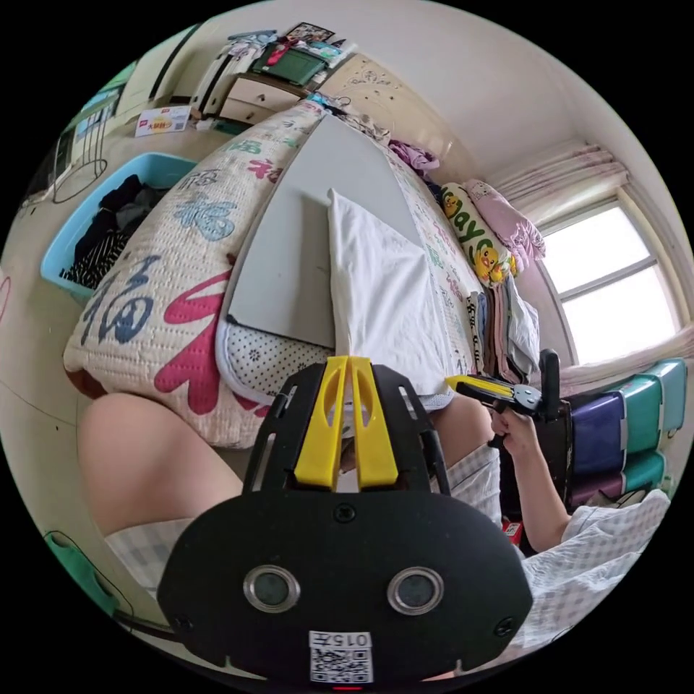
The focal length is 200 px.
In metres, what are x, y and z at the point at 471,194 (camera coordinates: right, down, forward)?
(0.951, -1.244, 1.123)

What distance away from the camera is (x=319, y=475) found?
61 millimetres

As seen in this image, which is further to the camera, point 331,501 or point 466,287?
point 466,287

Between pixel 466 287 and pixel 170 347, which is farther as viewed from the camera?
pixel 466 287

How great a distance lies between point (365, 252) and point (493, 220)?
4.501ft

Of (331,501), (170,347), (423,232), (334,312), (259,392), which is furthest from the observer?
(423,232)

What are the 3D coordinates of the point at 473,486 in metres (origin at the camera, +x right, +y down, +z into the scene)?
(0.223, 0.240, 0.280)

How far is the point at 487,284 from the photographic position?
4.123ft

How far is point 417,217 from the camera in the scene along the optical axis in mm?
682

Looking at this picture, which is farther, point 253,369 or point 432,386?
point 432,386

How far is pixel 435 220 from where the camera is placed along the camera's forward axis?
0.91 m

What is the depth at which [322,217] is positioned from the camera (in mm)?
279

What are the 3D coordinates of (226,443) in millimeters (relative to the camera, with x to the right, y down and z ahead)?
(-139, 101, 189)

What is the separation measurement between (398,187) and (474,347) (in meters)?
0.71

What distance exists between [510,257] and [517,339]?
0.88 m

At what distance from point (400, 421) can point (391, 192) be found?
30.74 inches

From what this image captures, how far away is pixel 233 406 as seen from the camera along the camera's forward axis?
16.1 centimetres

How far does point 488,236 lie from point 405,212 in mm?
900

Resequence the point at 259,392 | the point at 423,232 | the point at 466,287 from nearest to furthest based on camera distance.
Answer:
the point at 259,392 → the point at 423,232 → the point at 466,287

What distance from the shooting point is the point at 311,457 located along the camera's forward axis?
0.07 metres

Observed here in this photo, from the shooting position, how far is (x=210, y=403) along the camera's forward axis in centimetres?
14.7

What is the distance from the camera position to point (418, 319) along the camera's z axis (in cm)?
35.2
